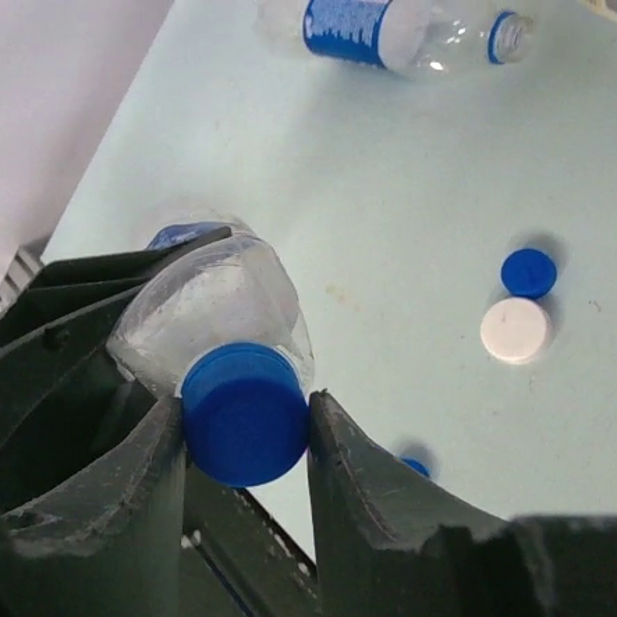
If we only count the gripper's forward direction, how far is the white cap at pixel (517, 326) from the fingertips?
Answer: 150 millimeters
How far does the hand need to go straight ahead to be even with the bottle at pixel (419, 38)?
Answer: 334 millimeters
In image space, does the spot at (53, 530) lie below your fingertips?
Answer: Yes
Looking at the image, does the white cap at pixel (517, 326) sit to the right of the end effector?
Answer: Yes
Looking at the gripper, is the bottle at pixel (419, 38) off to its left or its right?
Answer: Right
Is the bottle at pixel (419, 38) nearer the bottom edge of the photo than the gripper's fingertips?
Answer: No
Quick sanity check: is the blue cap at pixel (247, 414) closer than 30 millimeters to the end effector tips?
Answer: Yes
